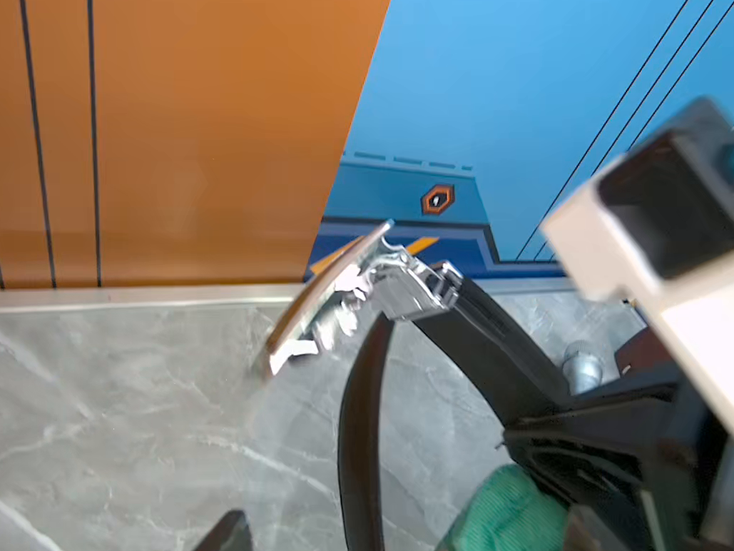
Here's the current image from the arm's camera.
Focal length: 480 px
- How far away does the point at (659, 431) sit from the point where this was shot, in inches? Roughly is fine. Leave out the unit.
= 6
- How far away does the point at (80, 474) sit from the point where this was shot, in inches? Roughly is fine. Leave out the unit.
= 14
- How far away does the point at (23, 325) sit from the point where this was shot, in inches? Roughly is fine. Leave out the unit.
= 17
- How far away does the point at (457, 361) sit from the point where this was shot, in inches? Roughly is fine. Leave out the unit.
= 8
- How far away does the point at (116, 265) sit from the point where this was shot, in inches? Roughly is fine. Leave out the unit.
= 19
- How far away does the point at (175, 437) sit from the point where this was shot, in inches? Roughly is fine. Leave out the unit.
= 16
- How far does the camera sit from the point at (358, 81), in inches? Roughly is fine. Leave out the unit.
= 17
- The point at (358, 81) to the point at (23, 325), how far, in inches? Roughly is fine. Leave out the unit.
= 13
